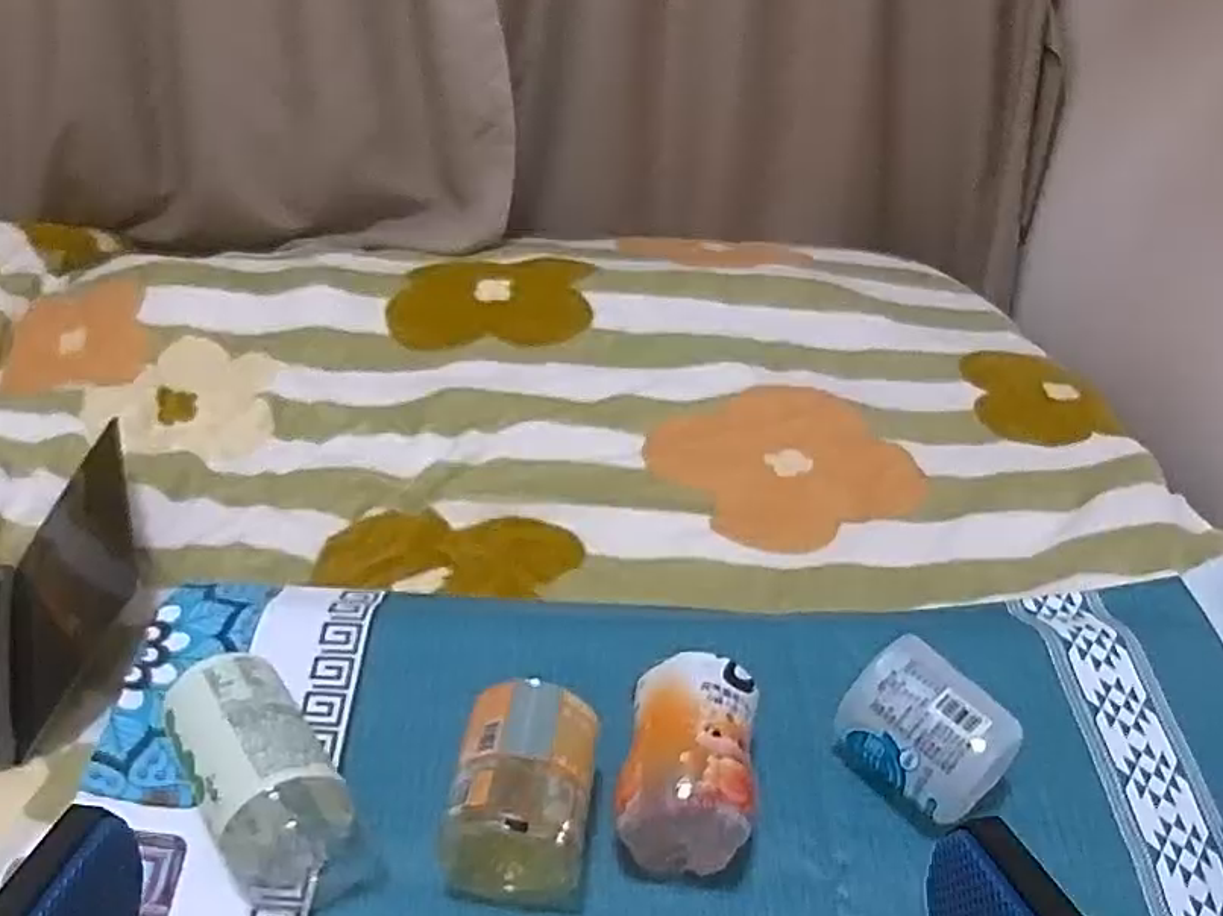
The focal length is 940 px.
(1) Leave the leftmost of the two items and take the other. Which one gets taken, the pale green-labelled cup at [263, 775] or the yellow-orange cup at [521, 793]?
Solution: the yellow-orange cup
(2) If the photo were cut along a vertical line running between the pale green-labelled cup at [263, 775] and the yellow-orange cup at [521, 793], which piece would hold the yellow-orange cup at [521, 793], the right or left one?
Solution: right
